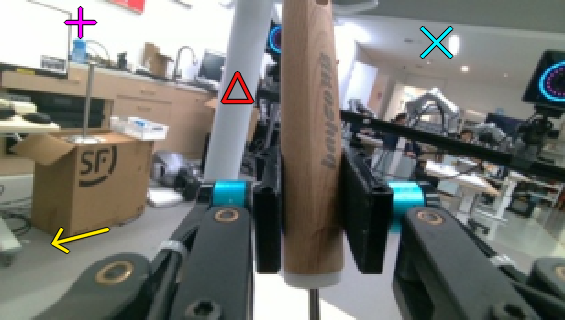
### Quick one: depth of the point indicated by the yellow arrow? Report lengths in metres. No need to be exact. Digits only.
1.4

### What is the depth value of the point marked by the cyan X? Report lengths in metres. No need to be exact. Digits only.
5.0

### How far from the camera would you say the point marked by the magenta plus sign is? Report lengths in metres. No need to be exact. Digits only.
2.3

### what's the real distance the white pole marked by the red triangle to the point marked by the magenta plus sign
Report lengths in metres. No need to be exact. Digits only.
2.9

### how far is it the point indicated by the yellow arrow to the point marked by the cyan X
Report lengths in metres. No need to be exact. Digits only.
5.8

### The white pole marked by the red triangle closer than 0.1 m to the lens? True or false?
false

